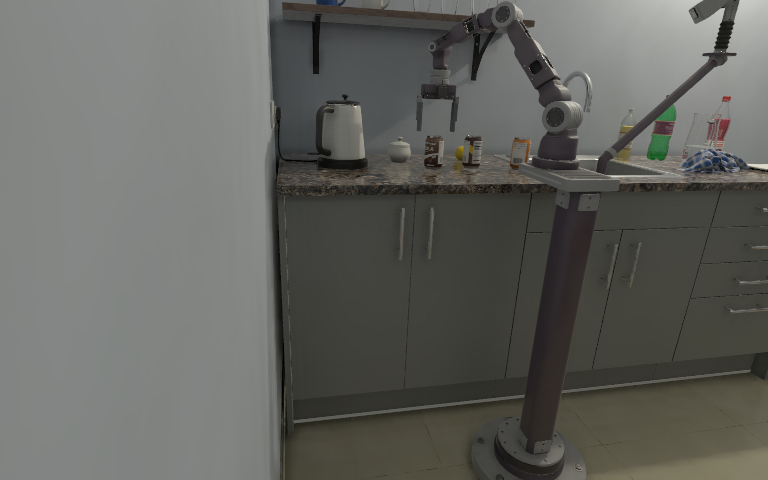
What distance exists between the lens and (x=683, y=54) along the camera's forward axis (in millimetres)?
2035

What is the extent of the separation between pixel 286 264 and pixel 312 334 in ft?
0.86

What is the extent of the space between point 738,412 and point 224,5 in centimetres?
226.1

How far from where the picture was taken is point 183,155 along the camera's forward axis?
0.863ft

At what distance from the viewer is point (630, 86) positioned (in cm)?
203.4

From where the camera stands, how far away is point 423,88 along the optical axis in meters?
1.49

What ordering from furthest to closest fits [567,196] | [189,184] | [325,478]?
1. [325,478]
2. [567,196]
3. [189,184]

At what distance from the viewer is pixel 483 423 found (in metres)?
1.67

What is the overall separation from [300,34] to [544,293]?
1290 mm

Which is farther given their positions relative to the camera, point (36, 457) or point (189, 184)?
point (189, 184)

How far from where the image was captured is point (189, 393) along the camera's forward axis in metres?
0.26

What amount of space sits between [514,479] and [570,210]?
855 millimetres

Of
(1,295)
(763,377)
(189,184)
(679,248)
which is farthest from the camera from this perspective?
(763,377)

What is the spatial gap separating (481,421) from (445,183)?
3.068 ft

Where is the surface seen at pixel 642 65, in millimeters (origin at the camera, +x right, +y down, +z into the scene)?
(1172, -791, 2013)

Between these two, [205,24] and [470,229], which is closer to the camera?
[205,24]

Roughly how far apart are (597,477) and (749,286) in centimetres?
102.2

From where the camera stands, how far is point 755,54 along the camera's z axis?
2108mm

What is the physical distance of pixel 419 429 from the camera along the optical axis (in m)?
1.63

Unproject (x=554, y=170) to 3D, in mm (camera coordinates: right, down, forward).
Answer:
(459, -187, 1196)

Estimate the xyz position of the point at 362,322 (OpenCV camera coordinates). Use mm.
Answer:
(-72, 275, 1480)

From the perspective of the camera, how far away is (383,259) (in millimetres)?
1420

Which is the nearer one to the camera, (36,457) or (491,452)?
(36,457)
